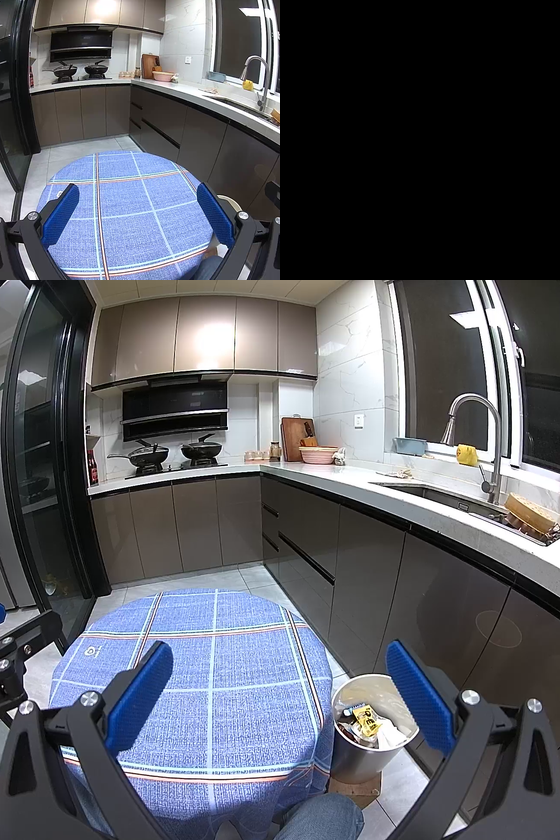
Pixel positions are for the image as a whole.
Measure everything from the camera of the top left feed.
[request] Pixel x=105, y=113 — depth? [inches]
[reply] Roughly 70.7 in
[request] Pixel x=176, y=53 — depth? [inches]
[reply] Roughly 65.9 in
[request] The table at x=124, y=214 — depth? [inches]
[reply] Roughly 14.6 in
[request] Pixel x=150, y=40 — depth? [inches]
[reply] Roughly 73.1 in
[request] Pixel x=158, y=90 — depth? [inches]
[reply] Roughly 48.2 in
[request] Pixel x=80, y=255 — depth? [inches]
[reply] Roughly 9.4 in
